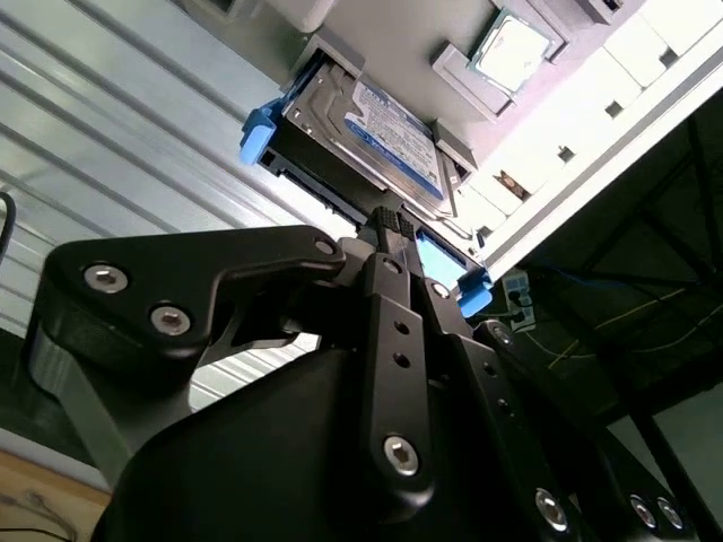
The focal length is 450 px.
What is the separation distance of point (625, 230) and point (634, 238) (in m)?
0.044

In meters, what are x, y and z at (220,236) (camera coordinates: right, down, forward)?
(-0.030, -0.007, 0.097)

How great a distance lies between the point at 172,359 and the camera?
0.067 meters

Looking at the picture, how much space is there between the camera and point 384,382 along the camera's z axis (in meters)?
0.077

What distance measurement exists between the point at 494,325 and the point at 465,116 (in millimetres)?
212

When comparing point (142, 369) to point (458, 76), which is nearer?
point (142, 369)

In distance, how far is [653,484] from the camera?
0.089 metres

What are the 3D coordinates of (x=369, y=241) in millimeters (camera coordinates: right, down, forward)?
(3, -9, 151)

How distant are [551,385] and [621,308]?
1438mm

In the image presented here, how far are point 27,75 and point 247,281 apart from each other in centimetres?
32.8

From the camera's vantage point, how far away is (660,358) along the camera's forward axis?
4.792 feet

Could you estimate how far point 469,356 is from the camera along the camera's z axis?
0.096 meters

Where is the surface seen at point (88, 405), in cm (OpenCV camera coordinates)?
(-4.2, 2.1, 6.8)

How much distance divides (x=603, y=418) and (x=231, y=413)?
186.4cm

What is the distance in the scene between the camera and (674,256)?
1.202m

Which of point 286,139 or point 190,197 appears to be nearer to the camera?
point 286,139

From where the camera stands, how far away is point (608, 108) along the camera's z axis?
297 mm

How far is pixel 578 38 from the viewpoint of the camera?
266 millimetres

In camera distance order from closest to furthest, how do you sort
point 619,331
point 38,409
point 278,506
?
point 278,506 → point 38,409 → point 619,331

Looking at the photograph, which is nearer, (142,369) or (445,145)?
(142,369)

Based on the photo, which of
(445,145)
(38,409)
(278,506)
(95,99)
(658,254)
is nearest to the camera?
(278,506)

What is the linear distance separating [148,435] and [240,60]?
0.284 metres

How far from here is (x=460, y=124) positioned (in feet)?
0.987
